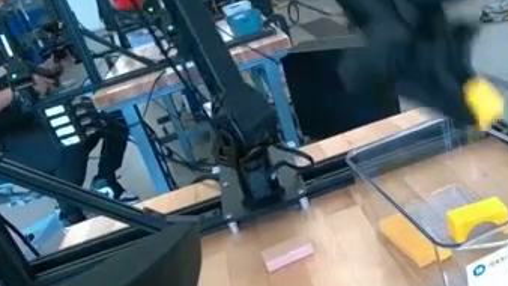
the cube near 481,101 forward distance from tips along the gripper's pointing direction = 31.9 centimeters.
the cube near 481,101 lateral offset from jaws = Right 12.9 centimeters.
